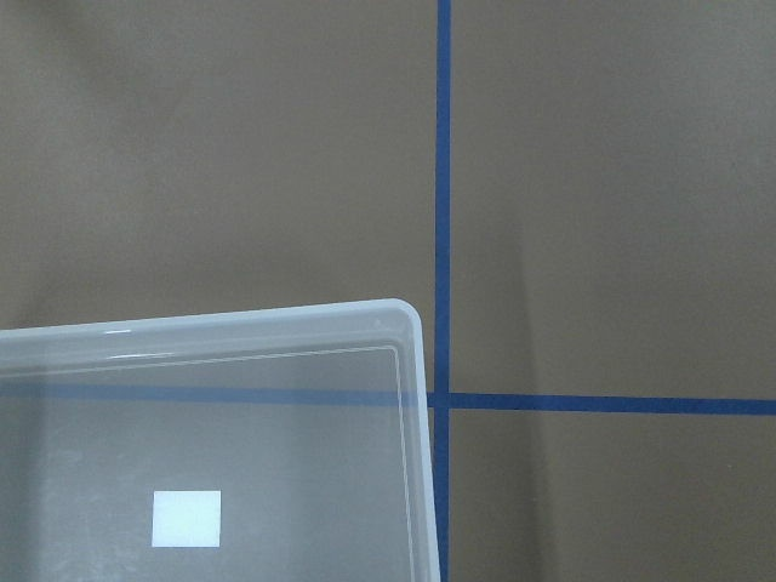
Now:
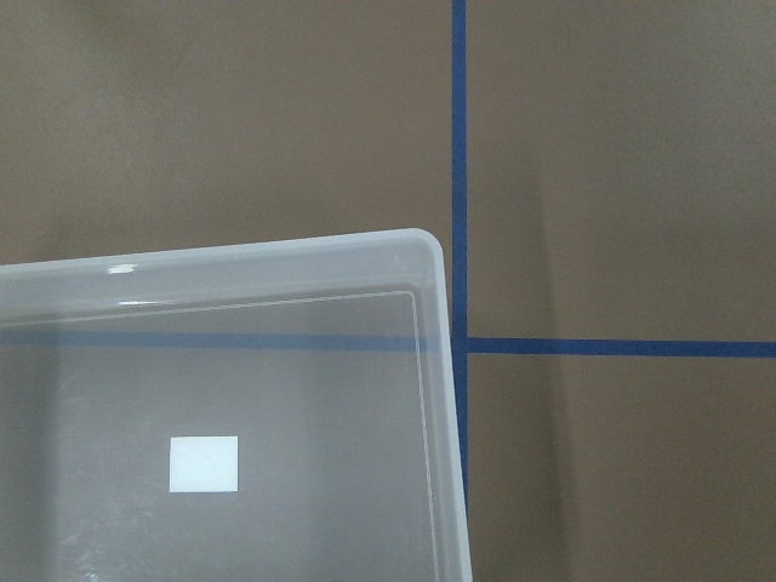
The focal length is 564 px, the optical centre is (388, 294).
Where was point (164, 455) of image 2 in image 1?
[147, 509]
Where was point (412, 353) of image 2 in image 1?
[394, 408]
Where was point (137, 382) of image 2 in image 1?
[122, 435]
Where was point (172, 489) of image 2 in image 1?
[155, 543]
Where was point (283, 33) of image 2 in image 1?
[270, 90]
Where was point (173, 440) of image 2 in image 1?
[157, 494]
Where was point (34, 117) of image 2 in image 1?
[25, 169]
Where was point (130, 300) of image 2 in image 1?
[116, 353]
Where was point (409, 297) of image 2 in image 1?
[392, 352]
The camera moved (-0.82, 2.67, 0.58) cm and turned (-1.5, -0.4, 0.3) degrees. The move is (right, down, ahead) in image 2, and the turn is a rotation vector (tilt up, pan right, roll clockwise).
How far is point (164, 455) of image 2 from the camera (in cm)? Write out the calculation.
Match in image 1: (147, 509)
Lens distortion: small
Without the rotation = (147, 509) rotated by (1.5, 0.4, -0.3) degrees = (155, 493)
Parallax in y = 493 - 455 = 38 px
Pixels from centre = 493 - 294 = 199 px
Depth = (focal length · move down - pixels from centre · move ahead) / parallax = (564 · 2.67 - 199 · 0.58) / 38 = (1505.88 - 115.42) / 38 = 1390.46 / 38 = 36.6 cm
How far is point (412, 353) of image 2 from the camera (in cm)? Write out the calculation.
Match in image 1: (394, 408)
Lens distortion: small
Without the rotation = (394, 408) rotated by (1.5, 0.4, -0.3) degrees = (398, 393)
Parallax in y = 393 - 353 = 40 px
Pixels from centre = 393 - 294 = 99 px
Depth = (focal length · move down - pixels from centre · move ahead) / parallax = (564 · 2.67 - 99 · 0.58) / 40 = (1505.88 - 57.42) / 40 = 1448.46 / 40 = 36.2 cm
